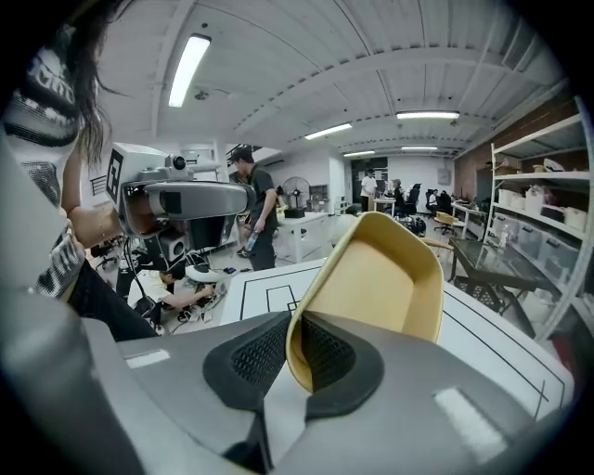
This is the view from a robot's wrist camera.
<question>Report the depth difference of pixel (304, 170) with respect to pixel (235, 201). Tell me briefly.</question>
<answer>5.10 meters farther.</answer>
<question>Taking pixel (395, 131) as the reference, how far behind it is pixel (322, 149) in depth? Answer in a sentence.</question>
<answer>That's about 1.55 meters.</answer>
<question>Estimate the distance from the camera to pixel (251, 137). Tell me briefly.</question>
<answer>Roughly 3.52 meters from the viewpoint.</answer>
